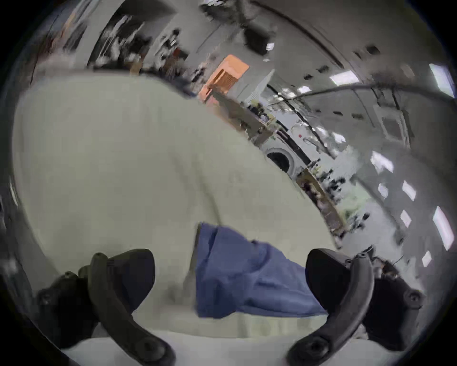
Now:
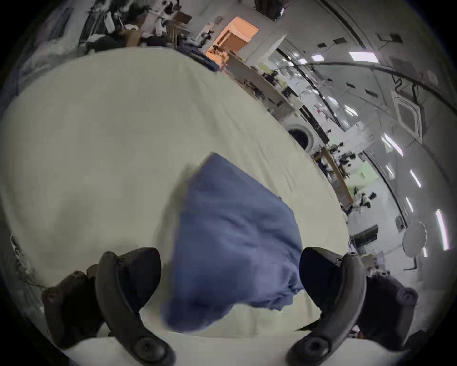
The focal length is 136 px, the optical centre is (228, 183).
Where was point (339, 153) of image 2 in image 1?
[328, 179]
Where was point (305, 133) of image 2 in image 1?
[284, 156]
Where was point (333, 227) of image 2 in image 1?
[310, 240]
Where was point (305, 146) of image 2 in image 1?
[287, 169]
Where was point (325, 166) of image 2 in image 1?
[315, 194]
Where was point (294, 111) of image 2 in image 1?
[272, 135]
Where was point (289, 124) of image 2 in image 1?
[268, 148]
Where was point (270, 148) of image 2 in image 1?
[218, 147]
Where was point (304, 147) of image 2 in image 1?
[285, 170]
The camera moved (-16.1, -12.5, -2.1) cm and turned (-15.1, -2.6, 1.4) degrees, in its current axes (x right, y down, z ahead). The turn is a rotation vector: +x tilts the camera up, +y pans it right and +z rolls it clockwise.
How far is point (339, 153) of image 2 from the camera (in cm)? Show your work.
In image 1: (328, 179)
Lens distortion: too large to triangulate
Estimated depth: about 404.7 cm
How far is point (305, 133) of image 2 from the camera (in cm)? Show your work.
In image 1: (284, 156)
Lens distortion: too large to triangulate
Estimated depth: about 131.4 cm
